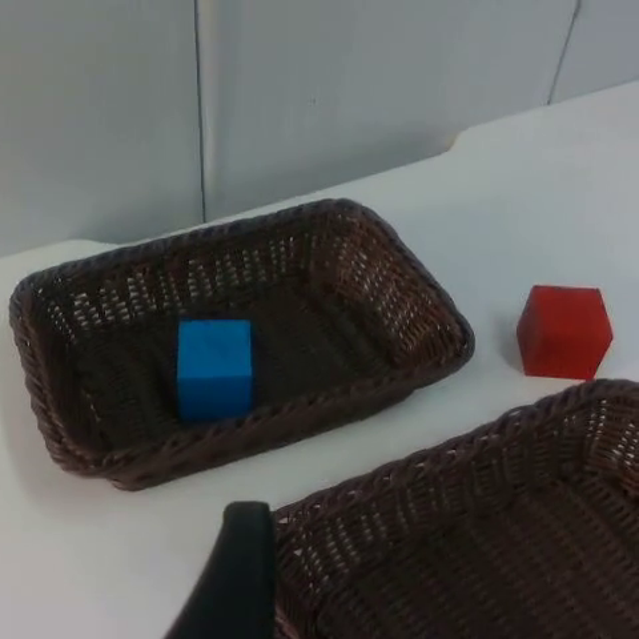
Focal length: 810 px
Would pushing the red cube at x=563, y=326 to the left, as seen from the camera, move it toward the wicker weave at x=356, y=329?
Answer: yes
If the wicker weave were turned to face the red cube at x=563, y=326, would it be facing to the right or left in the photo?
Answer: right
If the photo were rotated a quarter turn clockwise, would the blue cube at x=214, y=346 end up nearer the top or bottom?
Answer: top
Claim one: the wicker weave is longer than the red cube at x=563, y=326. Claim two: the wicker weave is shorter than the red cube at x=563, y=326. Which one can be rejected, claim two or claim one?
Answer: claim two
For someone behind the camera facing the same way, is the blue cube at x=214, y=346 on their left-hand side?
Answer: yes
